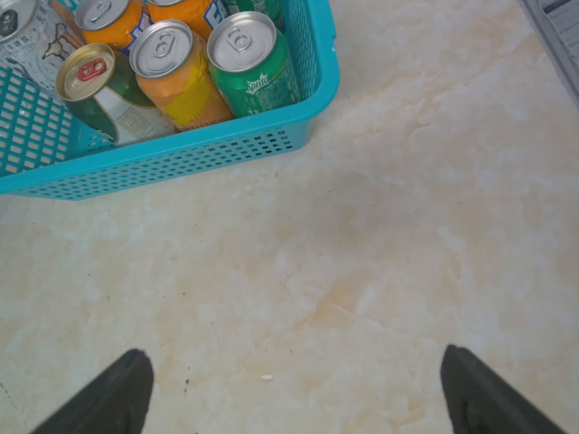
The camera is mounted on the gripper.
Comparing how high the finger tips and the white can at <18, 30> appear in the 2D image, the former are lower.
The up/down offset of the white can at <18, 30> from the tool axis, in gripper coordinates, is 7.9 cm up.
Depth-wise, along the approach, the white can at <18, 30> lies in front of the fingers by 19.3 cm.
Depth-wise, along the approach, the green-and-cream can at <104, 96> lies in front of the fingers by 18.1 cm.
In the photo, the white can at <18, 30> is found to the left of the gripper.
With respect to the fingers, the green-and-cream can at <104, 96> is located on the left.
